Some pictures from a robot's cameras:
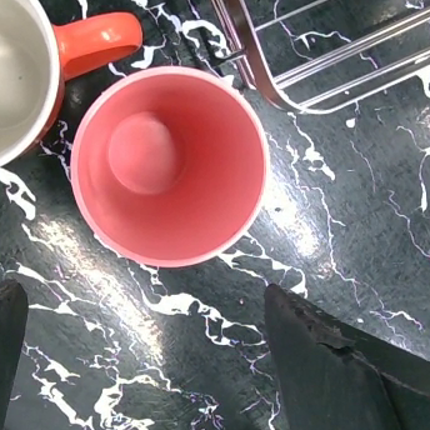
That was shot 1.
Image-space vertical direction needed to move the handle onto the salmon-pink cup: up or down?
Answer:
down
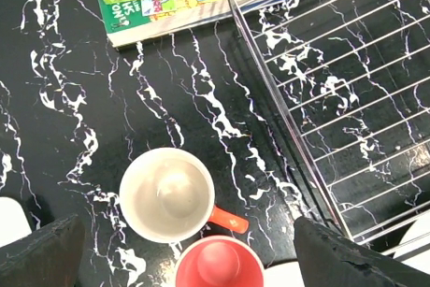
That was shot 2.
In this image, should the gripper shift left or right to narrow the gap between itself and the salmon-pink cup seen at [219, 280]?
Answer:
right
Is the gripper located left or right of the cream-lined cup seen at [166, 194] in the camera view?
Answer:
right
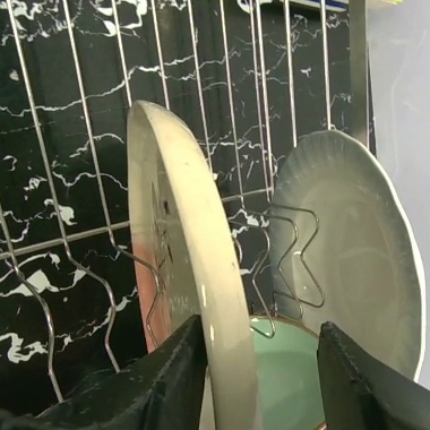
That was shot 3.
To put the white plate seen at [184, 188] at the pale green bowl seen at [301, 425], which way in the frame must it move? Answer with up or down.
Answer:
down
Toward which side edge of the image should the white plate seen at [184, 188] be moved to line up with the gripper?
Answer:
right
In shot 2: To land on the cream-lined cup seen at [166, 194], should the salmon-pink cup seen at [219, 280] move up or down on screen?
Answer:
up
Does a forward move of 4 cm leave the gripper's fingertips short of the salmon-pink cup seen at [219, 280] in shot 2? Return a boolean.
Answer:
true
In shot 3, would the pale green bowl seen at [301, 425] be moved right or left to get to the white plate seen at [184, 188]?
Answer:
left
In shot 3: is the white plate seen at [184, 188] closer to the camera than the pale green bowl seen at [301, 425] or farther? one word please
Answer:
closer
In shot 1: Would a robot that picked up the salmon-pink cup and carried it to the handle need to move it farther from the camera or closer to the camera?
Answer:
closer
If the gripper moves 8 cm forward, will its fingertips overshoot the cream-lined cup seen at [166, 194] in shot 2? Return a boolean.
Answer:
false
